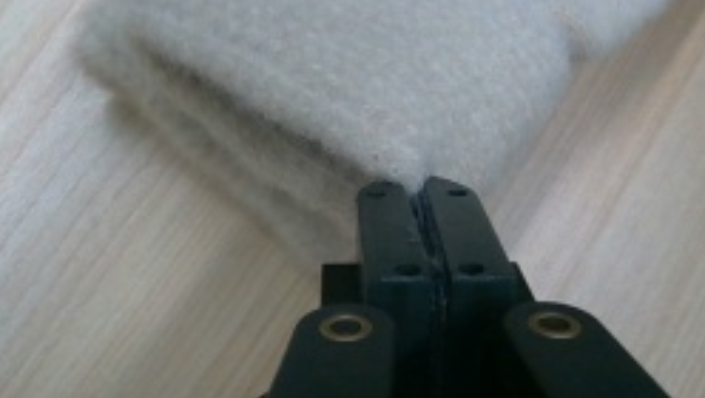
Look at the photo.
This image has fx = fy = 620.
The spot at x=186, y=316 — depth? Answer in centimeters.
Maybe 13.7 centimeters.
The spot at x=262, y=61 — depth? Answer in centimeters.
Somewhere near 12.6 centimeters.
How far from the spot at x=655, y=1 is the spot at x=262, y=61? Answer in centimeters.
Somewhere around 9.5 centimeters.
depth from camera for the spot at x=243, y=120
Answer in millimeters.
I'd say 130 millimeters.
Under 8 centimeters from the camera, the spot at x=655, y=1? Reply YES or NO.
NO
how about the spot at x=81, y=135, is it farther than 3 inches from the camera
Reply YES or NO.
YES
